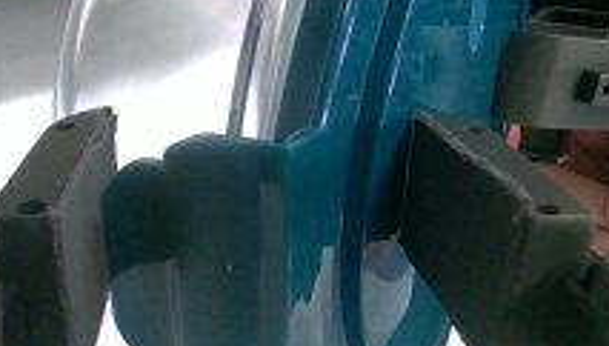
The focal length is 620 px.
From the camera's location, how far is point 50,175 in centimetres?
8.1

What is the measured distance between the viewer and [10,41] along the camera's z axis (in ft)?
0.682

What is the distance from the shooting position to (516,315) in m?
0.085

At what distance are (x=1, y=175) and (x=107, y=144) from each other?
0.113m

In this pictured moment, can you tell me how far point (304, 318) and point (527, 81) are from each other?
4.00 inches

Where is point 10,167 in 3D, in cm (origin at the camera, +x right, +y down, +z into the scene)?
(-9.6, -0.2, 19.2)

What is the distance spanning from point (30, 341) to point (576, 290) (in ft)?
0.222

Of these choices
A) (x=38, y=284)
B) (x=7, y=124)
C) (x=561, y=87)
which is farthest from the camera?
(x=7, y=124)

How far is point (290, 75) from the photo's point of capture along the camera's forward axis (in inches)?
3.59

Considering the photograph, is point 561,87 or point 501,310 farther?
point 561,87

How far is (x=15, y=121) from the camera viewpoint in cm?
20.0

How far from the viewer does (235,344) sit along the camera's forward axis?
0.301ft

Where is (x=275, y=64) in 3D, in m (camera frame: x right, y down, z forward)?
(-0.004, -0.016, 0.091)

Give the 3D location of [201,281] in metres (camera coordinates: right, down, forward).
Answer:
(-0.015, 0.016, 0.090)

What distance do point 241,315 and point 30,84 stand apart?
6.19 inches

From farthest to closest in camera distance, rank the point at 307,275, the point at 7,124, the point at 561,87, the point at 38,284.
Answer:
the point at 7,124 → the point at 561,87 → the point at 307,275 → the point at 38,284

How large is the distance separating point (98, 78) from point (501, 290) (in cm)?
9.6

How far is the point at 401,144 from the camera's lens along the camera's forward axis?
0.367 ft

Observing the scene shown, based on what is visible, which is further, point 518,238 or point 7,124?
point 7,124

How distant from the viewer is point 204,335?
9.2 centimetres

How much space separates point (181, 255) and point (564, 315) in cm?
5.1

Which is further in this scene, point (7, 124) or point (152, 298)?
point (7, 124)

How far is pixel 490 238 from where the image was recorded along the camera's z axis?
8.8 cm
